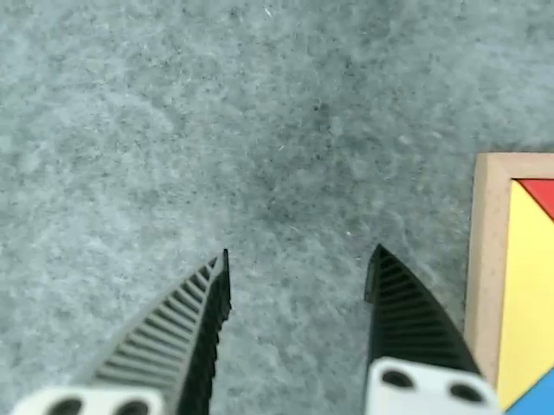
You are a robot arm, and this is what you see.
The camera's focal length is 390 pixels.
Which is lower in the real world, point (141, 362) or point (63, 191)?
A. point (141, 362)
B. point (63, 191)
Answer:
B
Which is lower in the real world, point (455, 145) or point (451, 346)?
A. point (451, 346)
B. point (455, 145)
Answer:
B
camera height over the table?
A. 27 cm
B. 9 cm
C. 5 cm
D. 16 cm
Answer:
D
